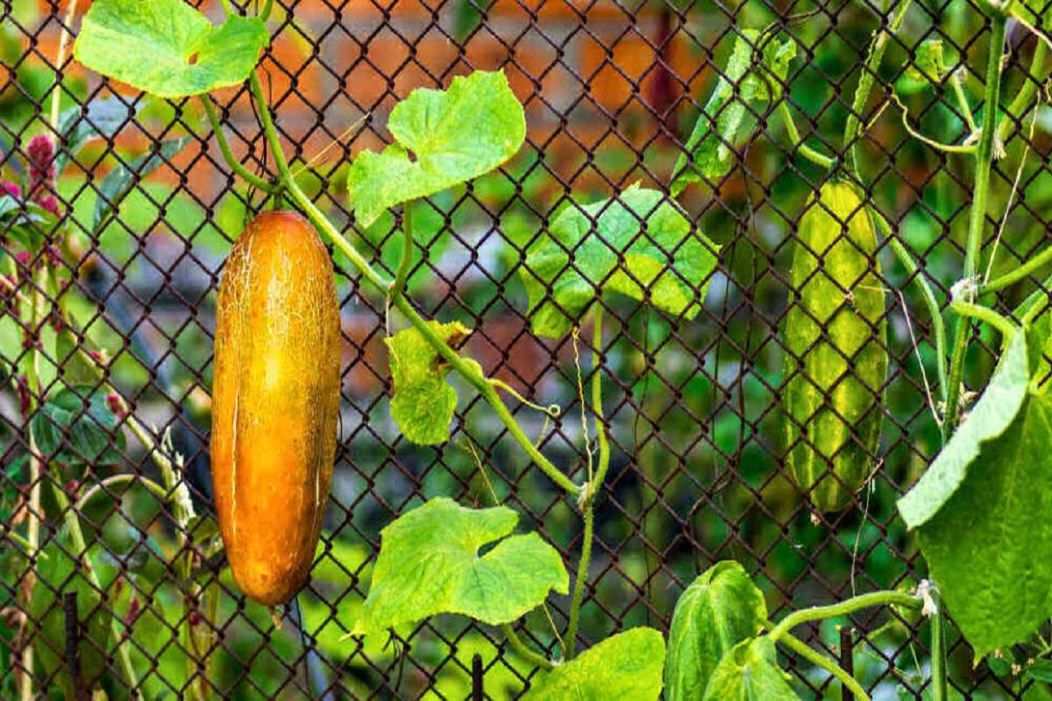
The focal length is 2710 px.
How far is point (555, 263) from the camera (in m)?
1.527
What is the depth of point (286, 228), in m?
1.424
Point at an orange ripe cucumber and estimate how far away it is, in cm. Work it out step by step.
Position in the image: (274, 401)
Opposite edges: (268, 604), (280, 212)
Size in the image = √((280 − 268)² + (604 − 212)²) = 392 px
Actual size ≈ 20.5 cm
Distance = focal length × actual size / size in the image = 2710 × 20.5 / 392 = 141.7 cm
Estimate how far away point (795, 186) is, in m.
1.969
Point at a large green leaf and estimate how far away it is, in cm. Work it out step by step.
Position in the image: (457, 569)
Opposite edges: (373, 577), (559, 558)
Size in the image = √((559 − 373)² + (577 − 558)²) = 187 px
Actual size ≈ 10.0 cm
Distance = focal length × actual size / size in the image = 2710 × 10.0 / 187 = 144.9 cm
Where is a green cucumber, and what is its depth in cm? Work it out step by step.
Position in the image: (833, 349)
Opposite edges: (830, 510), (840, 182)
Size in the image = √((840 − 830)² + (510 − 182)²) = 328 px
Actual size ≈ 18.4 cm
Distance = focal length × actual size / size in the image = 2710 × 18.4 / 328 = 152.0 cm
